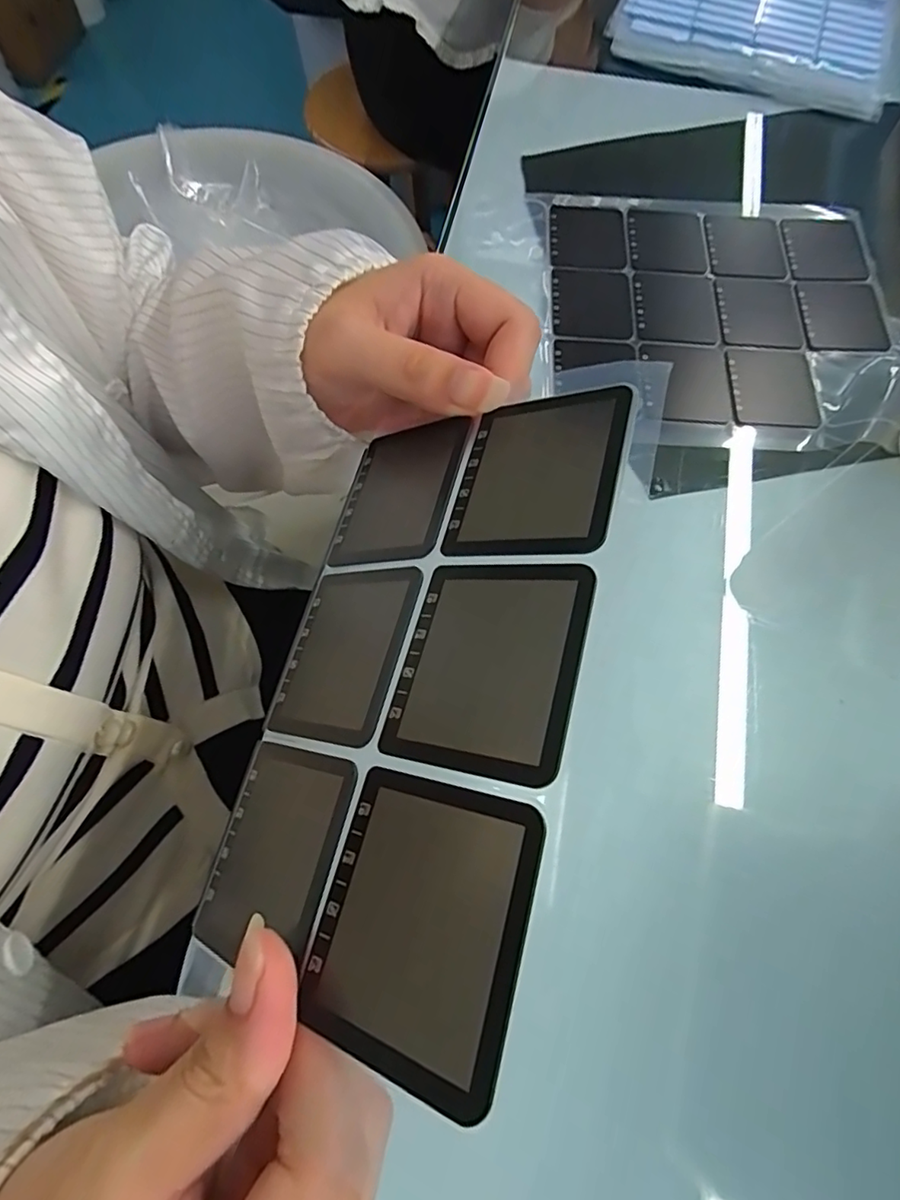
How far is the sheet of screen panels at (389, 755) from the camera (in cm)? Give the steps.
Edge pixels: (608, 387), (458, 1124)
Physical span ≈ 21.2 cm
Span in the image = sqrt((608 - 458)^2 + (1124 - 387)^2) = 752 px
Focal length ≈ 570 px
Depth = focal length * physical span / span in the image = 570 * 21.2 / 752 = 16.1 cm
